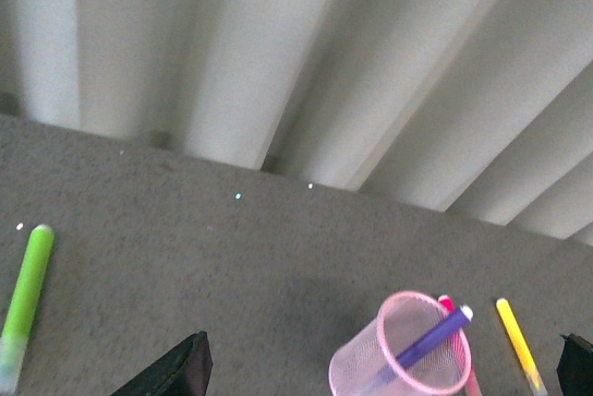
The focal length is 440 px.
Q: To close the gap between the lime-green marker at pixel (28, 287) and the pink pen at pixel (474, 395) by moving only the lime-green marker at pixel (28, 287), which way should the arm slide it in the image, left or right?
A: right
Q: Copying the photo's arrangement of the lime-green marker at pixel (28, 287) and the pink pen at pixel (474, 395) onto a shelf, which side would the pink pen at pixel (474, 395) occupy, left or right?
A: right
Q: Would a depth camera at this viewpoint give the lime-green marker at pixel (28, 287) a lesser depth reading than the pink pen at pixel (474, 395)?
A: yes
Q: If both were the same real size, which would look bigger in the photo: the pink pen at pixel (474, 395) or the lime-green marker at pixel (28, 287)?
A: the lime-green marker
